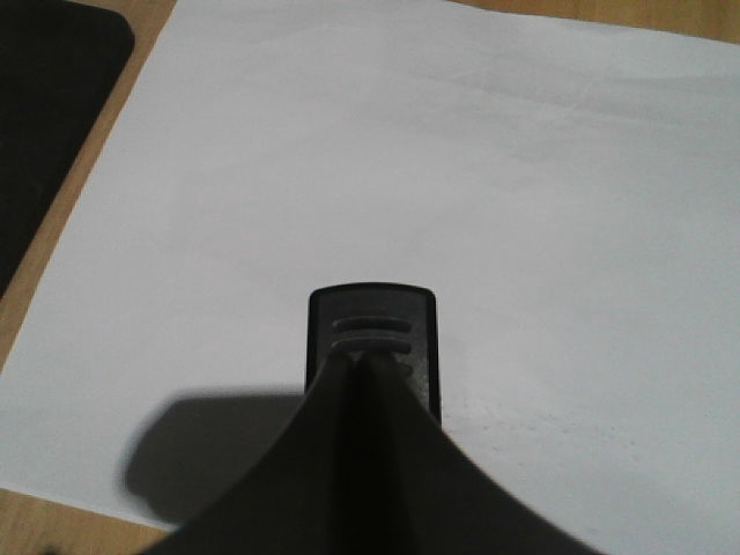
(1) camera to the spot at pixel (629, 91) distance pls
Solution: The distance from the camera to the spot at pixel (629, 91) is 237 millimetres.
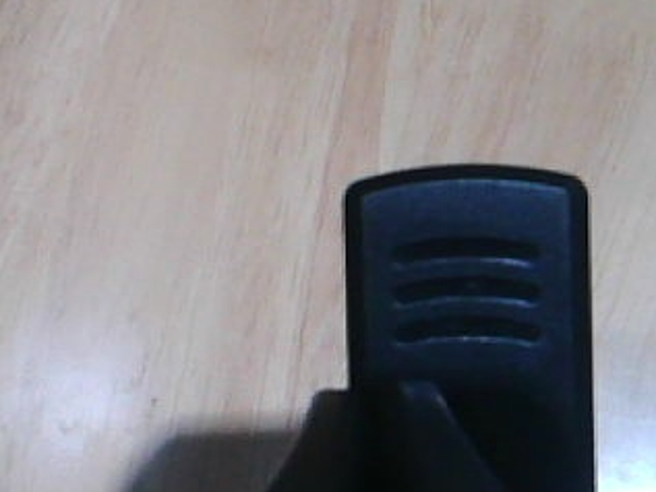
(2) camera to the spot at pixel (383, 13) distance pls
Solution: The distance from the camera to the spot at pixel (383, 13) is 250 millimetres.
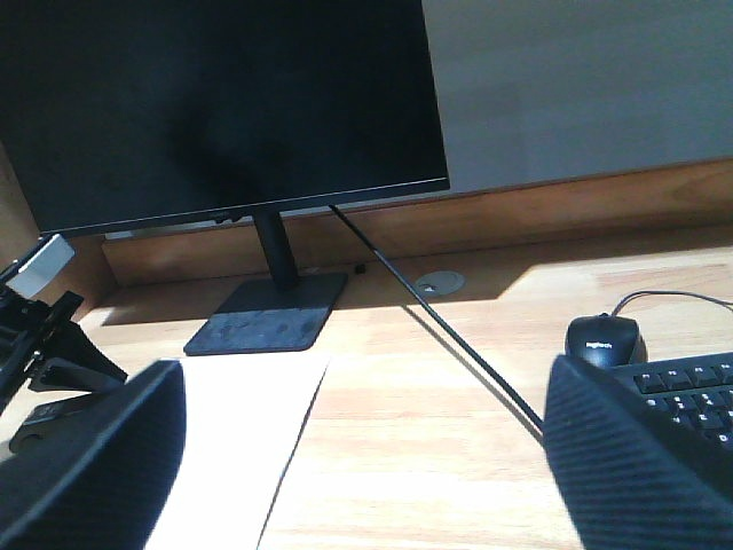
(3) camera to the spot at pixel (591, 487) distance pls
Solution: The distance from the camera to the spot at pixel (591, 487) is 103 millimetres.
